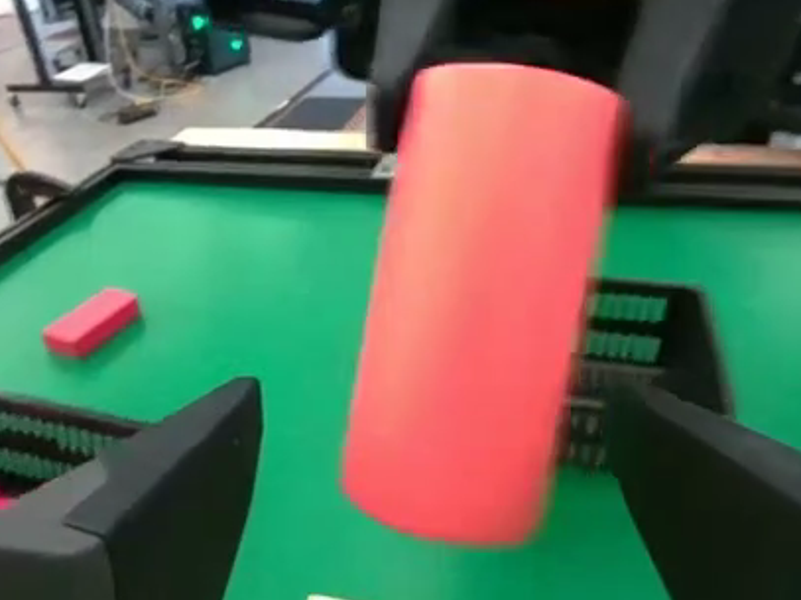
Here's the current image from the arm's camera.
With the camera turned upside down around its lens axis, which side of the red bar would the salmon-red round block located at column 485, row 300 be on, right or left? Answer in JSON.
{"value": "left"}
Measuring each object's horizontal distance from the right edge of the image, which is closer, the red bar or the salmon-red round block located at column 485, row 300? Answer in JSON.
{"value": "the salmon-red round block"}
